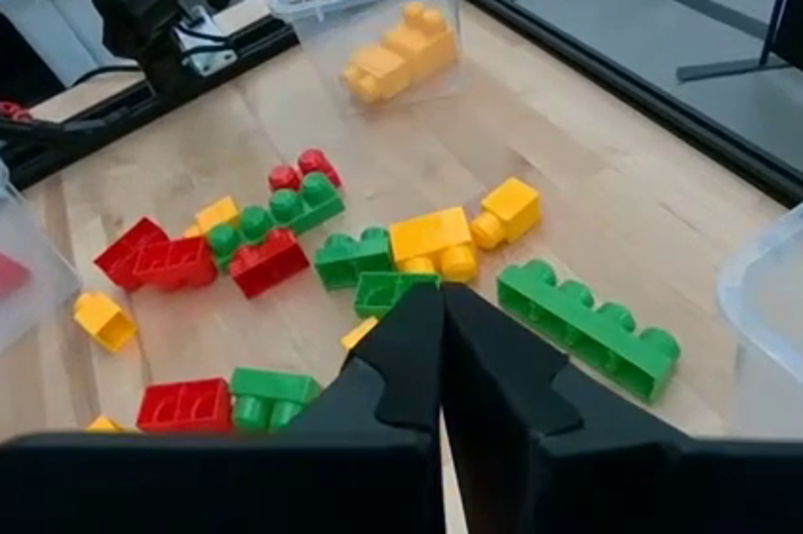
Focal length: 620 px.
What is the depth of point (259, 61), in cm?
79.7
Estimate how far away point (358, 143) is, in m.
0.641
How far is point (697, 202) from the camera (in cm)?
48.4
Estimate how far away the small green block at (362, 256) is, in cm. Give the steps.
Physical span ~ 6.4 cm
Edge pixels: (314, 265), (389, 252)
Apparent span = sqrt((389 - 314)**2 + (265 - 252)**2) = 76 px
Distance = focal length * physical span / apparent span = 620 * 6.4 / 76 = 52.2 cm
